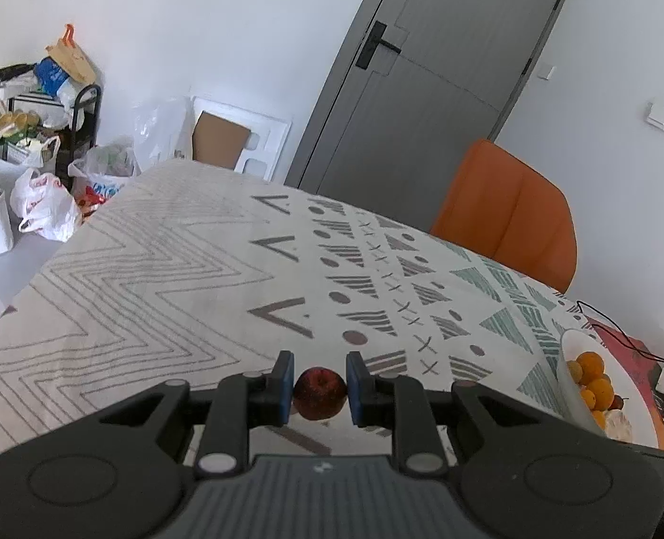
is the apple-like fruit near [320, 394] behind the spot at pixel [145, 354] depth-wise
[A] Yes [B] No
B
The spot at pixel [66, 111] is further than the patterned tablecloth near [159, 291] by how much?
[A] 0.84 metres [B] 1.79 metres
A
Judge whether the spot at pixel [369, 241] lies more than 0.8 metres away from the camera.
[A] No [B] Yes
A
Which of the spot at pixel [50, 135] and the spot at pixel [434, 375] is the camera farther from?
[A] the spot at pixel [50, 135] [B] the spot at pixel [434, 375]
A
